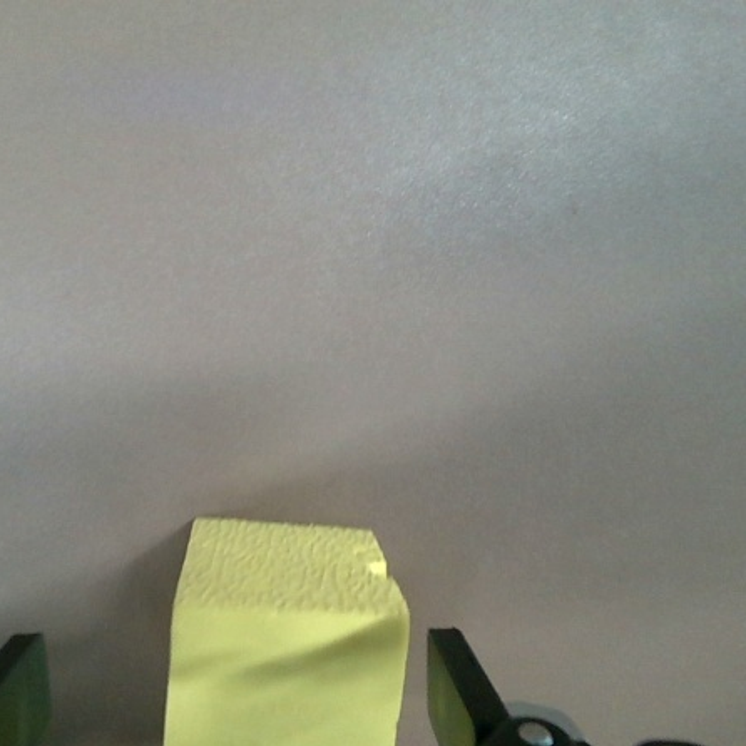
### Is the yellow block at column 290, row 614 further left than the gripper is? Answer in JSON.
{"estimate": false}

